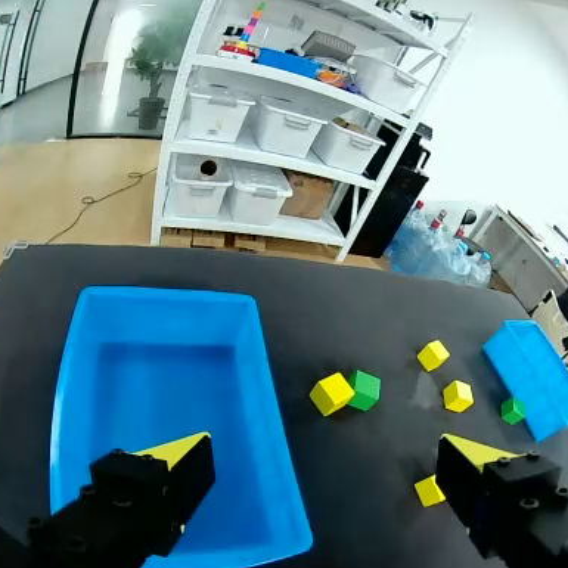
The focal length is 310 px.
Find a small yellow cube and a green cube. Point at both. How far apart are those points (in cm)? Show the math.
Small yellow cube: at (459, 396), depth ≈ 38.2 cm
Green cube: at (366, 385), depth ≈ 33.5 cm
Difference across the image ≈ 13.8 cm
Depth difference = 38.2 − 33.5 = 4.7 cm
Distance = √(difference across the image² + depth difference²) = √(13.8² + 4.7²) = 14.6 cm
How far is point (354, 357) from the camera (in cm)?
39.5
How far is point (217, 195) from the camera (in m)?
1.324
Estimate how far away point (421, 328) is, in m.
0.499
